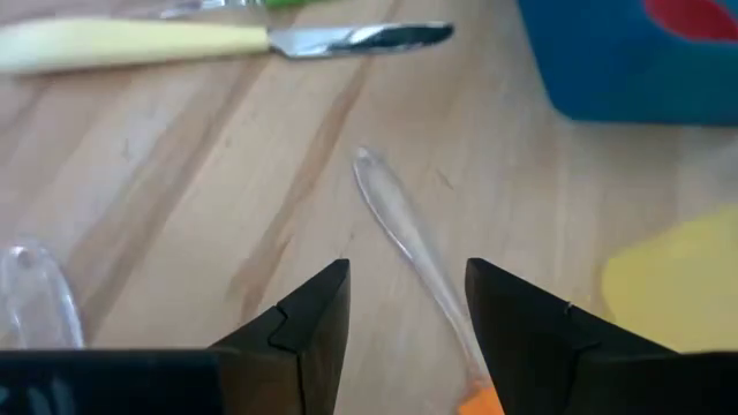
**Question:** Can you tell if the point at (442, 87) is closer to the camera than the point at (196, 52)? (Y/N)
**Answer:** N.

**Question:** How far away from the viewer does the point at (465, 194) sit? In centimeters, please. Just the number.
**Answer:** 18.4

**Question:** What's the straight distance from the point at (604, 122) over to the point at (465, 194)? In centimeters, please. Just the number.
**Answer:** 11.1

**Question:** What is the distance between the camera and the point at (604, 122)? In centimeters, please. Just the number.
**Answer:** 22.2

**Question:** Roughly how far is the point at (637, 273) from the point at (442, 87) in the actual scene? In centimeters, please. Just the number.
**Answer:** 14.0

